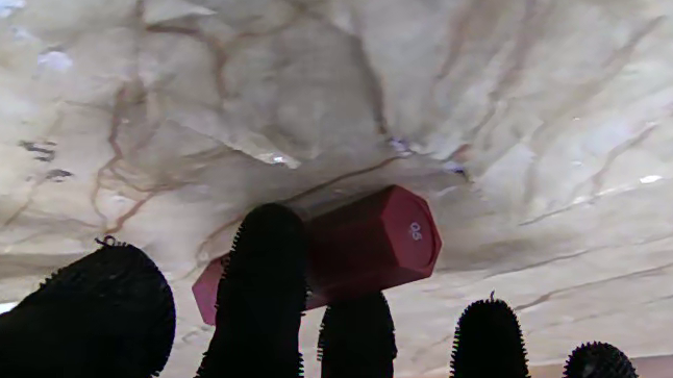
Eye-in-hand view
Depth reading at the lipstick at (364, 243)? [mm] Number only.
132

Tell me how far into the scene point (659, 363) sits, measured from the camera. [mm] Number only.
346

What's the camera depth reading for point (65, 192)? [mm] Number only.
147

